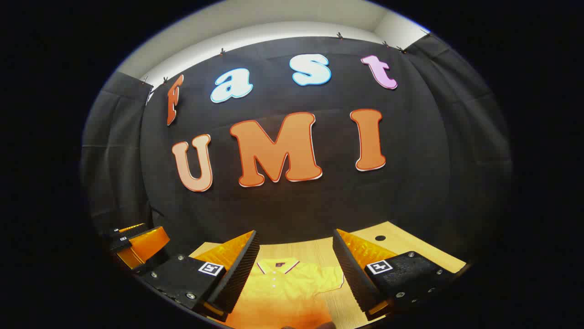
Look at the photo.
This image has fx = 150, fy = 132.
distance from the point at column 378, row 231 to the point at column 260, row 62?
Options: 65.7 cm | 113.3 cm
113.3 cm
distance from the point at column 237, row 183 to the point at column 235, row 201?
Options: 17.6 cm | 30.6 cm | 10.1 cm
10.1 cm
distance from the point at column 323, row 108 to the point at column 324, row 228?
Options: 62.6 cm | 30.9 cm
62.6 cm
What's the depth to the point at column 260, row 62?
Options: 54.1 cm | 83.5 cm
54.1 cm
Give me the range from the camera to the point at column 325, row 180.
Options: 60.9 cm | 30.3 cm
60.9 cm
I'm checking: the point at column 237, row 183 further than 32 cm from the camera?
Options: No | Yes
Yes
